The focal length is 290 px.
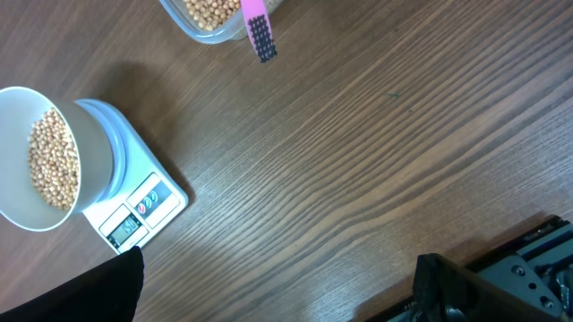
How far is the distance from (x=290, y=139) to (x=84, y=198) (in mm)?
243

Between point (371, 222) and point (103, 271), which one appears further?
point (371, 222)

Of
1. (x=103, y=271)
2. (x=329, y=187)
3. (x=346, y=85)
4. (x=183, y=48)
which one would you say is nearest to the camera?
(x=103, y=271)

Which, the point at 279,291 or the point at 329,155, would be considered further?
the point at 279,291

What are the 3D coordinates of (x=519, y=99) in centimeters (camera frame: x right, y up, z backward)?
(22.4, 5.8, -27.3)

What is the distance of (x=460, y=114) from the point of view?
0.946ft

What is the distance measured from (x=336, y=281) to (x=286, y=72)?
0.833 ft

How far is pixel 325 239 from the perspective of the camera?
34.6 cm

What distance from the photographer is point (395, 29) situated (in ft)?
0.966

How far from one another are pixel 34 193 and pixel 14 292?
29.7 cm

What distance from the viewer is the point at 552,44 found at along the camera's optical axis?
260 millimetres

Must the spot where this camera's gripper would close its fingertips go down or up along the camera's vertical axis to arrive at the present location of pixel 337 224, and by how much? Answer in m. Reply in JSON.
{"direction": "down", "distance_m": 0.039}

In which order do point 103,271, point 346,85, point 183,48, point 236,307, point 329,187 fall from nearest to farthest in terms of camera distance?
point 103,271 < point 346,85 < point 329,187 < point 183,48 < point 236,307

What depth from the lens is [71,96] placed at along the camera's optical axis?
0.429 meters

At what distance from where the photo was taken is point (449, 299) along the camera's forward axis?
0.262ft

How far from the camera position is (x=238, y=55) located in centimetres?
34.6

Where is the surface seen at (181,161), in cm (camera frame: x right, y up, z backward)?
(-13.7, -0.1, -38.8)

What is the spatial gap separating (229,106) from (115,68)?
0.601 ft

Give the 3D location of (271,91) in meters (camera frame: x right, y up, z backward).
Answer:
(-0.014, 0.081, -0.340)

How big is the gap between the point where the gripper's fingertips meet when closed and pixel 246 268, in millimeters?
311

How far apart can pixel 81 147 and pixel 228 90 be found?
172mm

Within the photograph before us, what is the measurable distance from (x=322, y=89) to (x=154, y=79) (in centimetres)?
22.5

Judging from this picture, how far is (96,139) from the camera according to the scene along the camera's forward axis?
1.103 feet

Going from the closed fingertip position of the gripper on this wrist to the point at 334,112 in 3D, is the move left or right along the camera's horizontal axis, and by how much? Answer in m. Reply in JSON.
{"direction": "right", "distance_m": 0.057}

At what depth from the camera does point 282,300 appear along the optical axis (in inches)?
14.72

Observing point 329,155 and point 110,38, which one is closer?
point 329,155

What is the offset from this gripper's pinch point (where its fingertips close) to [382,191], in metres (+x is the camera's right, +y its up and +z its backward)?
(0.110, 0.000, -0.225)
